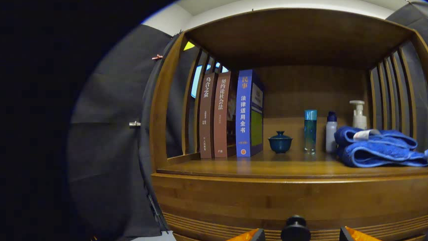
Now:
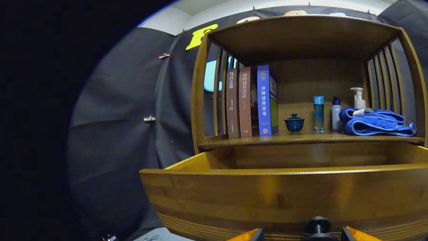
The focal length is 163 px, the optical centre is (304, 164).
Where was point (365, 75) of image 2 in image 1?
[366, 86]
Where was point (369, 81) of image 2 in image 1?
[371, 93]
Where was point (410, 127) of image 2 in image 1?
[425, 154]
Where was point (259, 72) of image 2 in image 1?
[241, 79]
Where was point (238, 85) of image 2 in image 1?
[214, 94]
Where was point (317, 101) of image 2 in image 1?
[308, 116]
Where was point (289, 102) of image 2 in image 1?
[276, 116]
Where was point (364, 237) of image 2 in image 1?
on the gripper
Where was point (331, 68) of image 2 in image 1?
[327, 77]
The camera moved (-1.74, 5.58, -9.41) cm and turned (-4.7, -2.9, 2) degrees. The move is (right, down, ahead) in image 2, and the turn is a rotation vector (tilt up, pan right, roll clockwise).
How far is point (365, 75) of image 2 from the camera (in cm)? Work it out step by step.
In image 1: (366, 86)
Lens distortion: too large to triangulate
Depth ≈ 57.0 cm
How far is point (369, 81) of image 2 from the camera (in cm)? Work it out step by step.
In image 1: (371, 93)
Lens distortion: too large to triangulate
Depth ≈ 56.2 cm
